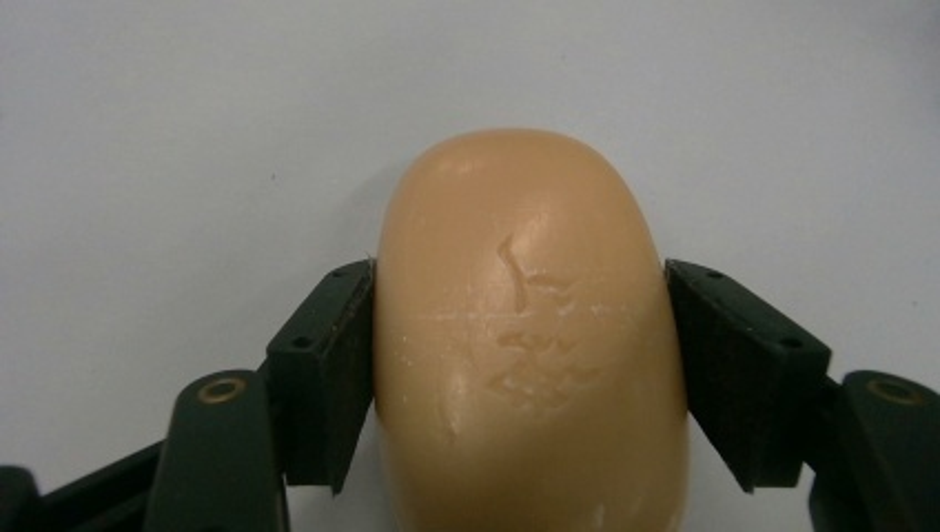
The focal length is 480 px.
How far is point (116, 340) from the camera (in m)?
0.113
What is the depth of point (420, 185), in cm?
9.3
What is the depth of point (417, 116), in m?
0.138
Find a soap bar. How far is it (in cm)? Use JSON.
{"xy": [530, 391], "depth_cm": 7.4}
